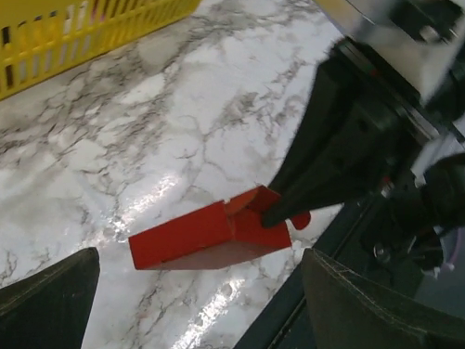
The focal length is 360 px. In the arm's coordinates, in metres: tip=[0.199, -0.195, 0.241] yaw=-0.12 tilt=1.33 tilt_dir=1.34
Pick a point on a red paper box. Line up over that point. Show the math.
Red paper box: pixel (223, 235)
Going straight down, the gripper lands at: (109, 323)
Gap right in the image ≈ 0.040 m
Gap up in the image ≈ 0.036 m
Image right, in the arm's axes = (cos(yaw), sin(yaw)) = (cos(-0.12), sin(-0.12)) = (0.993, -0.120)
Image up, in the arm's axes = (-sin(yaw), cos(yaw)) = (0.120, 0.993)
Move = gap right × image right + gap up × image up = 0.040 × (0.993, -0.120) + 0.036 × (0.120, 0.993) = (0.044, 0.031) m
New position = tip + move = (0.199, -0.195) + (0.044, 0.031) = (0.243, -0.164) m
Length of the move = √(0.044² + 0.031²) = 0.054 m
Lined up before moving (within 0.02 m)? 0.054 ≥ 0.02, so no
